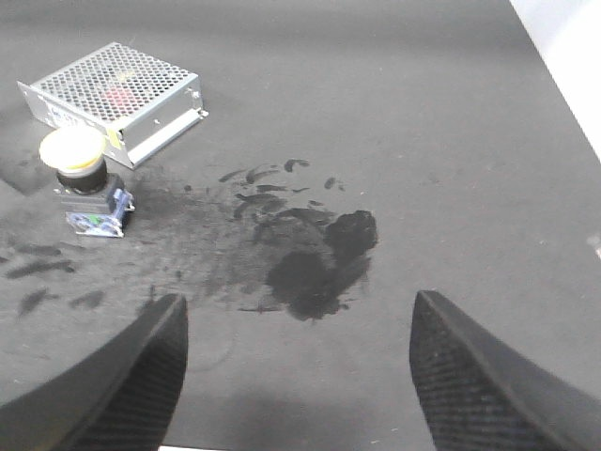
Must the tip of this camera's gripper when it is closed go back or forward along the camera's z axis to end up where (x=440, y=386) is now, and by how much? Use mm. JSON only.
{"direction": "back", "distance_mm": 20}

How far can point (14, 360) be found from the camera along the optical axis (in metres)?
0.278

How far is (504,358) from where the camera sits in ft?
0.279

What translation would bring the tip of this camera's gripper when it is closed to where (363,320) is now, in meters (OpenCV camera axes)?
(0.041, 0.041, 0.179)

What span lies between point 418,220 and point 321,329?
12.2 centimetres

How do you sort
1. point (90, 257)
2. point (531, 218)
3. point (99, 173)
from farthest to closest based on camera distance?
point (531, 218)
point (90, 257)
point (99, 173)

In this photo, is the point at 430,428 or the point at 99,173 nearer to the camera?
the point at 430,428

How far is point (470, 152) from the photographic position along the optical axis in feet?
1.369

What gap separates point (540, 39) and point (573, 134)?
16.8 cm

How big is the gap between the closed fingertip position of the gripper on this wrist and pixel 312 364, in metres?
0.171

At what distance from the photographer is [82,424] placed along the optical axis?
6.4 centimetres

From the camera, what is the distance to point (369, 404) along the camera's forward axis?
264 millimetres

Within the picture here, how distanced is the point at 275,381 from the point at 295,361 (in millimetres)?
17

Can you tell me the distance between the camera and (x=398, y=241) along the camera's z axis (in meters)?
0.346

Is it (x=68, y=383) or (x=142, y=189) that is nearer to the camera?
(x=68, y=383)

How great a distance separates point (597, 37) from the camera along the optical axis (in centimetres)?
43.2

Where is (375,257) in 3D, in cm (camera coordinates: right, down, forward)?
(5.4, 3.5, 33.4)

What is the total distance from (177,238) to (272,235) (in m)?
0.071

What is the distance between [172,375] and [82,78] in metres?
0.385

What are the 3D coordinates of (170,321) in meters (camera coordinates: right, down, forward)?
(-0.028, 0.024, 0.102)

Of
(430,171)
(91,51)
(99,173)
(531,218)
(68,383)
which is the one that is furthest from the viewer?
(91,51)

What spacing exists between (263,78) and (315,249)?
0.236 meters

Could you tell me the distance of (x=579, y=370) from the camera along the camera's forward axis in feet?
0.920

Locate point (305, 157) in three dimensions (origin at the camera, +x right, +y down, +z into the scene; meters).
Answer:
(0.005, -0.047, 0.409)

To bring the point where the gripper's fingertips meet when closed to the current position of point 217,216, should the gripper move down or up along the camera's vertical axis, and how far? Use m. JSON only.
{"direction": "up", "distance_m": 0.025}

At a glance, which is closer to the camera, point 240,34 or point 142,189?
point 142,189

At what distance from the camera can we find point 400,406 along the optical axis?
26.4 cm
